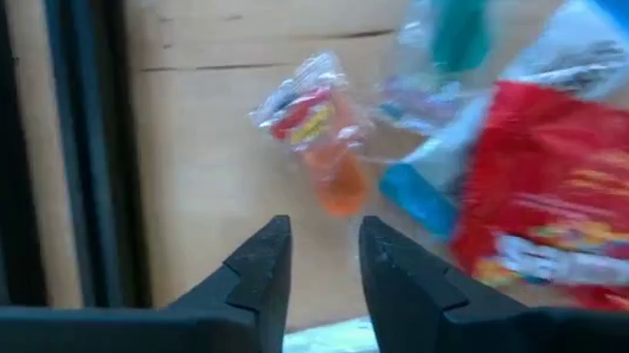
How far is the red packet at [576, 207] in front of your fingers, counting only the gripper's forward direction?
roughly 0.4 inches

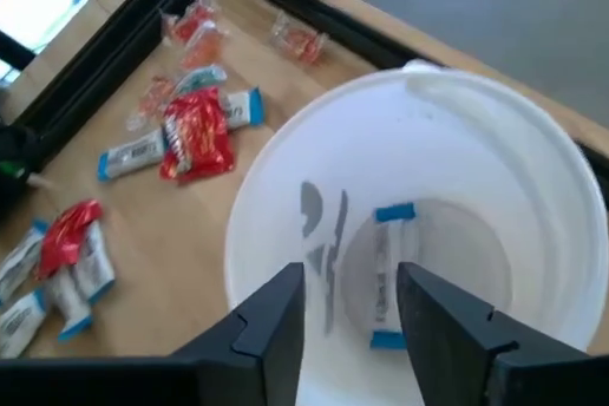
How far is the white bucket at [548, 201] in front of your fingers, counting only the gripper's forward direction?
roughly 2.2 inches

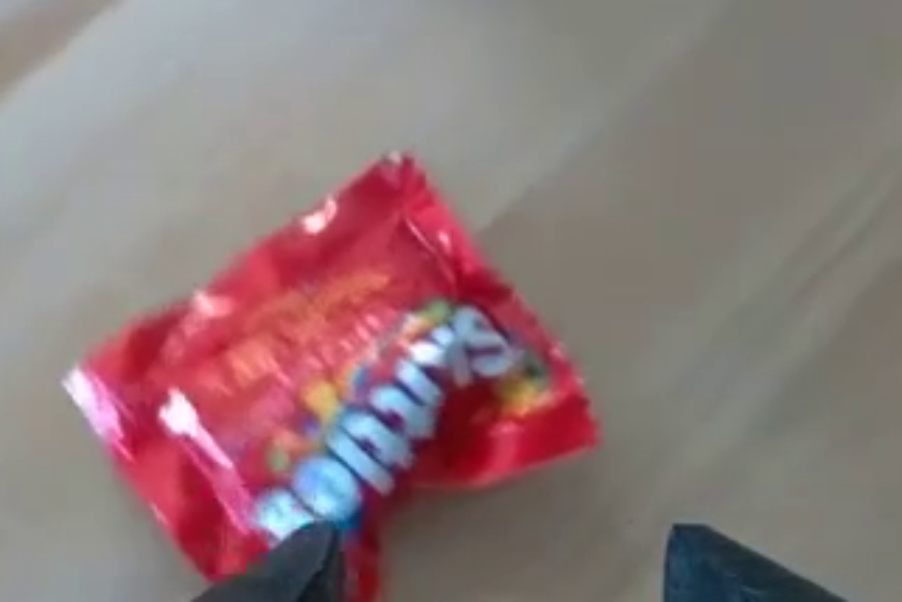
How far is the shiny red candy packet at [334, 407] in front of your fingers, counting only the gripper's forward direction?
roughly 2.1 inches

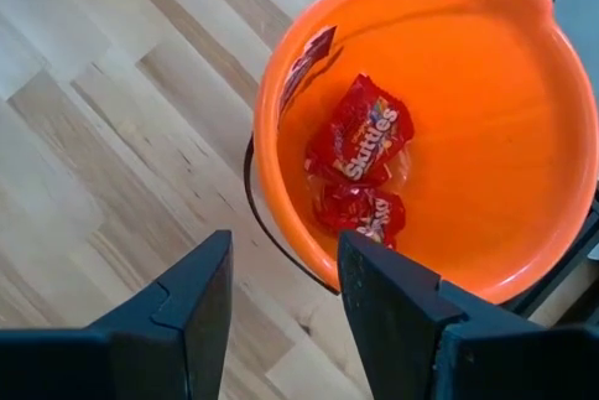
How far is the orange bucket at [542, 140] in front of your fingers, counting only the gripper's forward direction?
roughly 4.4 inches

